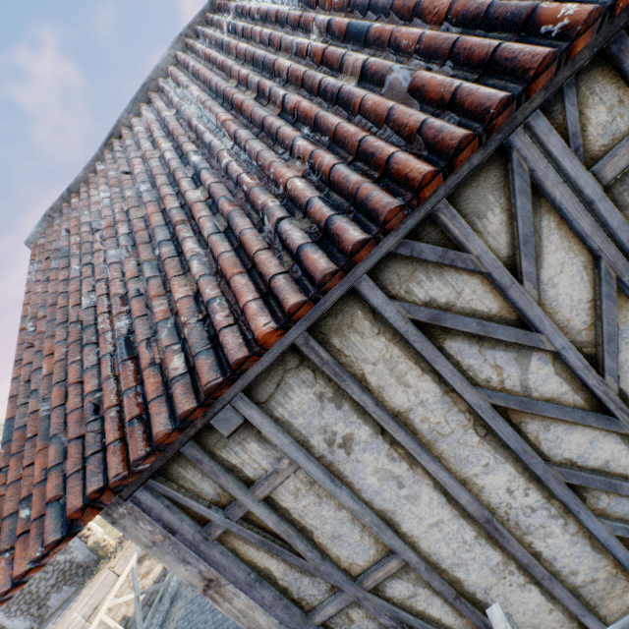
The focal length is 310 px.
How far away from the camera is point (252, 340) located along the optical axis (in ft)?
4.88

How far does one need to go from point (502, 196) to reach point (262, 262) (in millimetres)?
1144

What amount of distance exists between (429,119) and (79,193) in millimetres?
4701

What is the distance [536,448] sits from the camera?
5.49 ft

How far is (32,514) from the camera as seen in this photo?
1.88 m

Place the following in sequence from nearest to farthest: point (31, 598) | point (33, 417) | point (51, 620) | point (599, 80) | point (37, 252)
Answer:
1. point (599, 80)
2. point (33, 417)
3. point (37, 252)
4. point (51, 620)
5. point (31, 598)

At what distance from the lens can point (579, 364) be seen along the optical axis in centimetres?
153

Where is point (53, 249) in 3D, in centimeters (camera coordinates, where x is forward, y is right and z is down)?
(371, -308, -77)

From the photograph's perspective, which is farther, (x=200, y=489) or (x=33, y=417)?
(x=33, y=417)

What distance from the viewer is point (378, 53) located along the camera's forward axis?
1.74 meters

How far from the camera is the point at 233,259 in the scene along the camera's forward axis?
175 cm

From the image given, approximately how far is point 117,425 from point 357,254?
1644mm

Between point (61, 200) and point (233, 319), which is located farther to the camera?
point (61, 200)

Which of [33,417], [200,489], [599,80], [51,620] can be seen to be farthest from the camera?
[51,620]

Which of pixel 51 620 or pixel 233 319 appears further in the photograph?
pixel 51 620

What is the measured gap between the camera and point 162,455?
172cm

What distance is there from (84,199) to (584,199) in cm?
484

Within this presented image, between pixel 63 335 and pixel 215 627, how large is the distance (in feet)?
18.0

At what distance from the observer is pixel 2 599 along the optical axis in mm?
1856

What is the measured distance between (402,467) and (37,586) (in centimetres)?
2234

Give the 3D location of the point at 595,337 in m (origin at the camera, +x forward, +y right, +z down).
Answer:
(1.53, 1.37, 0.11)

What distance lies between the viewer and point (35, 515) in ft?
6.12

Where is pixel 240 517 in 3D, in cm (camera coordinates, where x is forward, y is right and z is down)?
(181, -43, 117)
